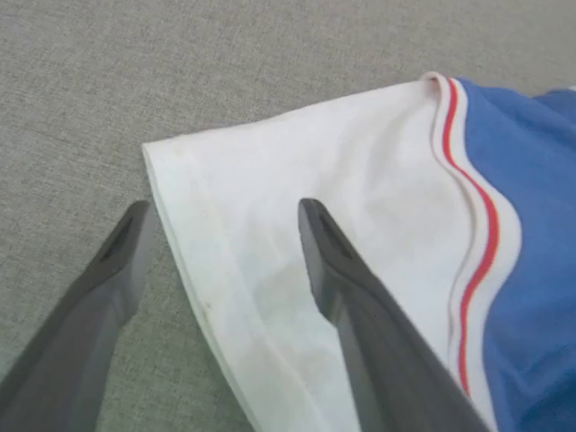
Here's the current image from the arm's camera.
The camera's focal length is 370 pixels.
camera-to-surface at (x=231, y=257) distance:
13cm.
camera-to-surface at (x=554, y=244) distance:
17cm.
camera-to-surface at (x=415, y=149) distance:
17cm.
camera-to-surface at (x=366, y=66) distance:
19cm.
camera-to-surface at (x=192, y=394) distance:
12cm.
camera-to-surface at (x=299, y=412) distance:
12cm.
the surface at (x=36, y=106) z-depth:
13cm.
